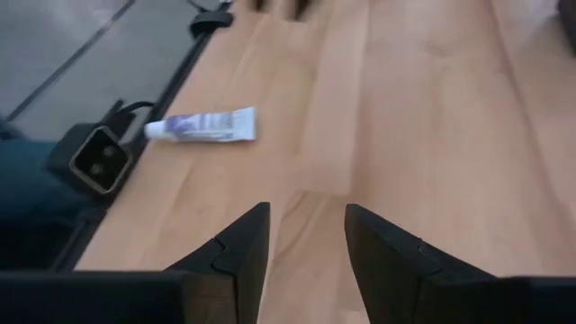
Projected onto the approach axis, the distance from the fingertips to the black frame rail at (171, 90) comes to 9.4 inches.
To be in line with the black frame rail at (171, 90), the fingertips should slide 5.5 inches left.
